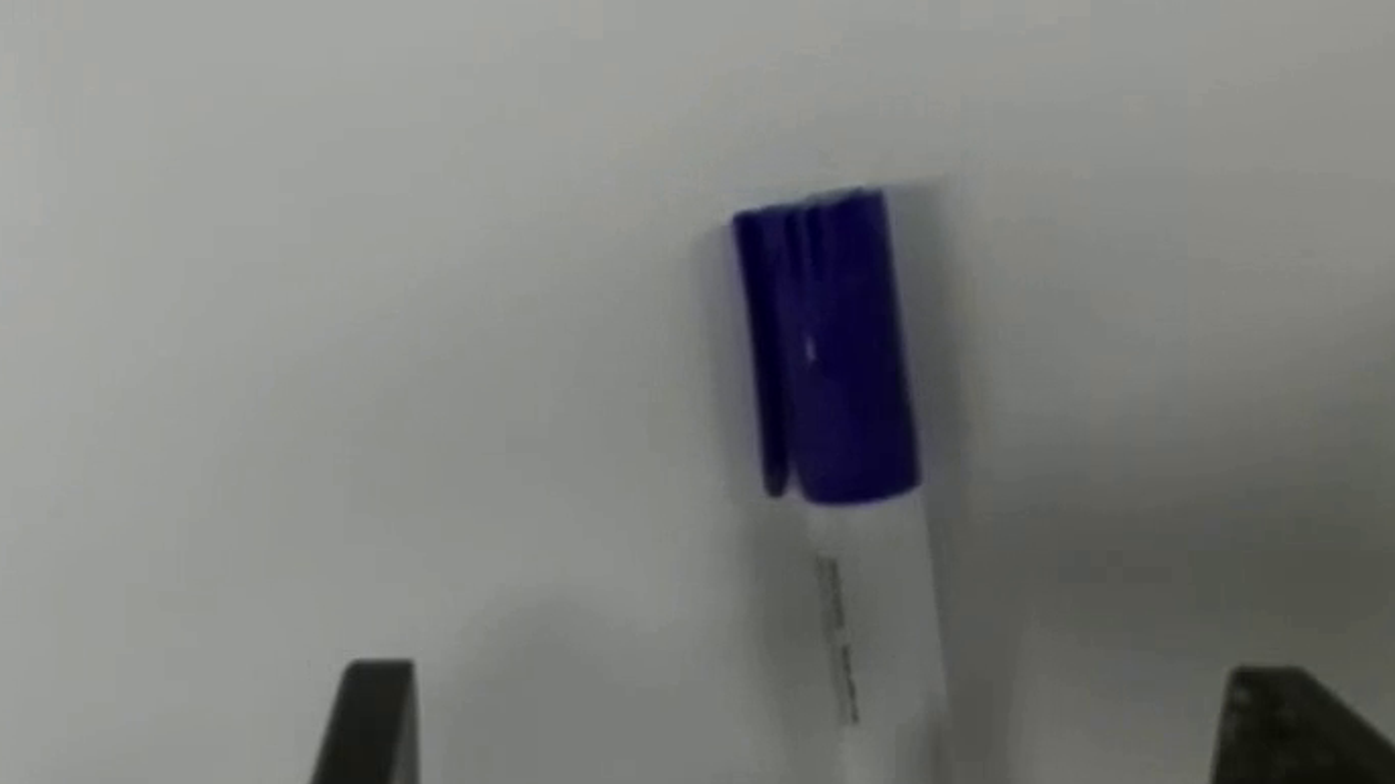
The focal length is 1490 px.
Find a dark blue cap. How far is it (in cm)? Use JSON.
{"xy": [813, 246], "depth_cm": 18.1}
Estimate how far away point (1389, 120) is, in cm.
18.2
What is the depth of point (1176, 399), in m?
0.20
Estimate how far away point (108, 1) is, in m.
0.19
